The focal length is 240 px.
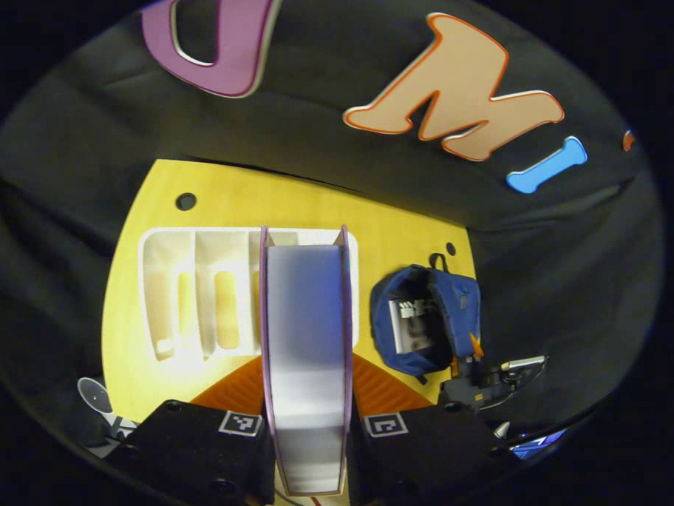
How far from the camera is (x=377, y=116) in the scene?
12.38 inches

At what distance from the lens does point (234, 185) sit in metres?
0.516

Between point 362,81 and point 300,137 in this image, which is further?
point 300,137

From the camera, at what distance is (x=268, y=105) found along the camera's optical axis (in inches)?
11.32

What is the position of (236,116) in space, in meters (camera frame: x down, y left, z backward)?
(-0.259, 0.158, -0.304)

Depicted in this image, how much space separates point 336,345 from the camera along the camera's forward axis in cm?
9.5

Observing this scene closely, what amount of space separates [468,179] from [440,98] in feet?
0.944

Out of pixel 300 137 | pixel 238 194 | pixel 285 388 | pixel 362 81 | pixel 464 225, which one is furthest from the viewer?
pixel 464 225

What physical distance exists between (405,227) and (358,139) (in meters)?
0.389

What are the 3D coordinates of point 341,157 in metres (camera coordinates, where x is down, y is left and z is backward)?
(-0.220, -0.014, -0.447)

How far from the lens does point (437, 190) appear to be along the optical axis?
560 millimetres

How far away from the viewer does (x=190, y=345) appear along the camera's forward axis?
1.244 feet

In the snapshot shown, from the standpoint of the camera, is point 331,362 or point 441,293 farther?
point 441,293

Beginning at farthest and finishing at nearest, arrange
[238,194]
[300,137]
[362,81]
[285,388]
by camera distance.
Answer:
[238,194]
[300,137]
[362,81]
[285,388]

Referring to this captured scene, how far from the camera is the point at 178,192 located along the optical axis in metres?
0.450

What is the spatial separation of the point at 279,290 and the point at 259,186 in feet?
1.700

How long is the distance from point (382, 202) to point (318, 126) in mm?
372

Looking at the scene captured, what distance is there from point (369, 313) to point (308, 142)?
0.454 meters

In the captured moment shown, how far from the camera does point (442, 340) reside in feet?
1.925

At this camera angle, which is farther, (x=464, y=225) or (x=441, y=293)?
(x=464, y=225)

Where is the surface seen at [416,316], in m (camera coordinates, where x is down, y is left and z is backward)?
(0.188, -0.212, -0.577)

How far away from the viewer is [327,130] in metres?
0.357

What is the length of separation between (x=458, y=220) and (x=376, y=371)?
806 mm
